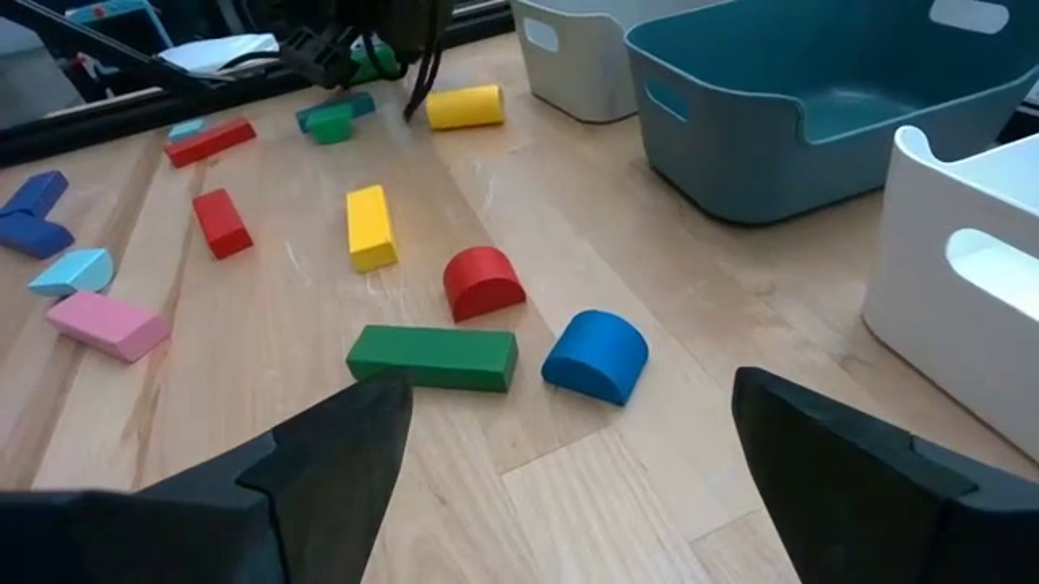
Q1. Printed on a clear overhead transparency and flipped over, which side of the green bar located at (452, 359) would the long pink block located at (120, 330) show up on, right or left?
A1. Right

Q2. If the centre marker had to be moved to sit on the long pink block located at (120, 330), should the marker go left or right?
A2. Left

